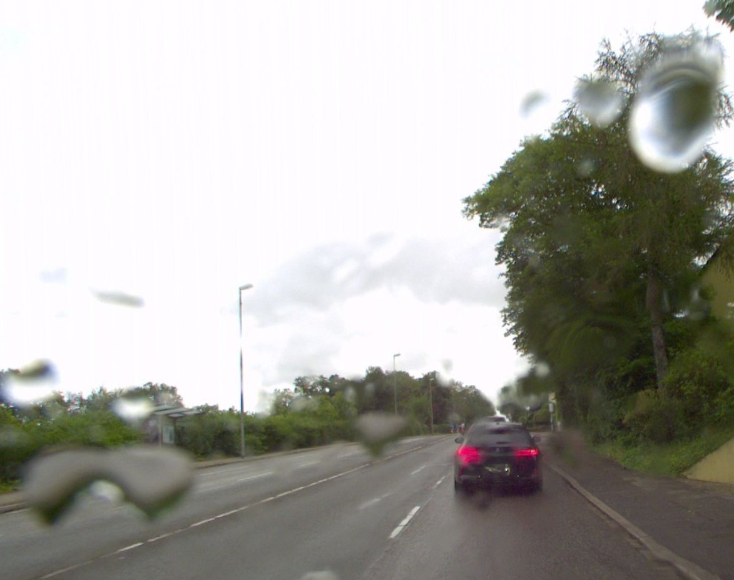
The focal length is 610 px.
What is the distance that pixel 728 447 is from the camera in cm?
1251

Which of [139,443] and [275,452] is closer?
[139,443]

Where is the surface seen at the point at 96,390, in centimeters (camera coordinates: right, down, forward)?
(-1583, 634, 4004)

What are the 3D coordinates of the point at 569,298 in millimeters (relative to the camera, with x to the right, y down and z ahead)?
(8184, 265, 23872)

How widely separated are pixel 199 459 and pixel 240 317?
896 centimetres

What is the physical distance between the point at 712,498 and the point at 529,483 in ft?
11.4

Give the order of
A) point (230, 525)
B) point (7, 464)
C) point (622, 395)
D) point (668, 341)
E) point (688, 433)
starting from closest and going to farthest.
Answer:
point (230, 525), point (688, 433), point (668, 341), point (622, 395), point (7, 464)

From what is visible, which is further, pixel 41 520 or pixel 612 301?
pixel 612 301

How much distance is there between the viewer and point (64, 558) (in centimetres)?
764

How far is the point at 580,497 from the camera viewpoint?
10.7m

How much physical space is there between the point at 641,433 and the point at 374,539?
13244 millimetres

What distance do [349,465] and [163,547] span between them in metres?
14.9

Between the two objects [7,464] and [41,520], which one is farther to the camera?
[7,464]

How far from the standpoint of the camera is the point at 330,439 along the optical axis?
190ft

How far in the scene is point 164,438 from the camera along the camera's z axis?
32.8 m

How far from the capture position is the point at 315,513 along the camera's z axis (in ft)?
34.4

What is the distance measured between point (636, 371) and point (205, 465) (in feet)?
71.4

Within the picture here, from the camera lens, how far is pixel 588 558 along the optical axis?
5.83 meters

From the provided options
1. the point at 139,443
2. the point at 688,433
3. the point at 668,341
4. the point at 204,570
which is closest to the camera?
the point at 204,570

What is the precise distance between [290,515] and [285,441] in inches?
1463

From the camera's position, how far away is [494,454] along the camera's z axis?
37.1ft

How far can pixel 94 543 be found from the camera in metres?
8.77

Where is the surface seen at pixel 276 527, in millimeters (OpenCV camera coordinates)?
(-1340, 3514, 9030)
